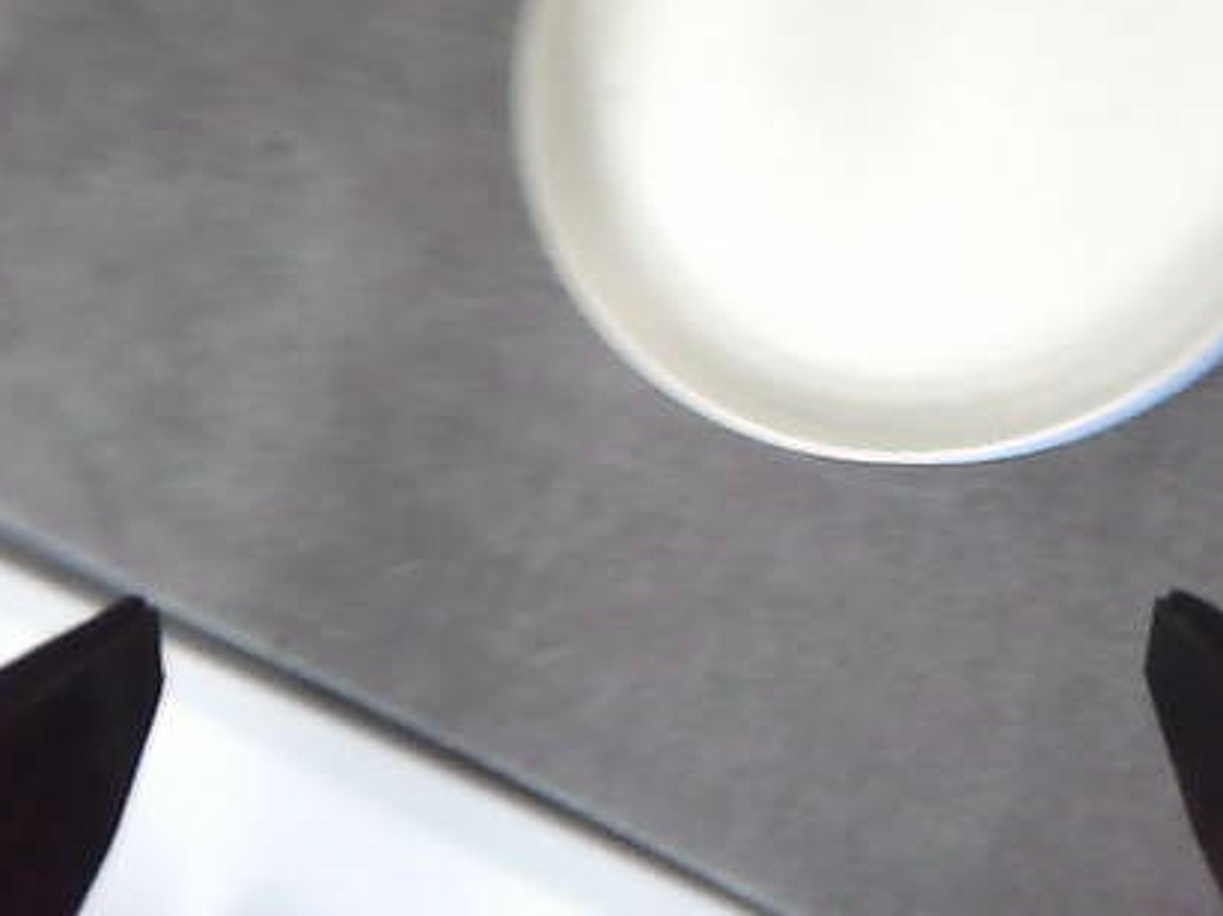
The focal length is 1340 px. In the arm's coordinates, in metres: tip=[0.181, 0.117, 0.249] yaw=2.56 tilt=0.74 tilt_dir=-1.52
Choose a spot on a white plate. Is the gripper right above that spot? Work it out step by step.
White plate: pixel (959, 25)
Where the gripper would land: (1102, 622)
Error right in the image ≈ -0.026 m
Error up in the image ≈ 0.153 m
Image right, in the arm's axes = (cos(yaw), sin(yaw)) = (cos(2.56), sin(2.56)) = (-0.836, 0.549)
Image up, in the arm's axes = (-sin(yaw), cos(yaw)) = (-0.549, -0.836)
Move = error right * image right + error up * image up = -0.026 * (-0.836, 0.549) + 0.153 * (-0.549, -0.836) = (-0.062, -0.142) m
Goal = tip + move = (0.181, 0.117) + (-0.062, -0.142) = (0.119, -0.025) m
Distance to move = sqrt((-0.062)^2 + (-0.142)^2) = 0.155 m
Lined up (within 0.02 m)? 0.155 >= 0.02, so no
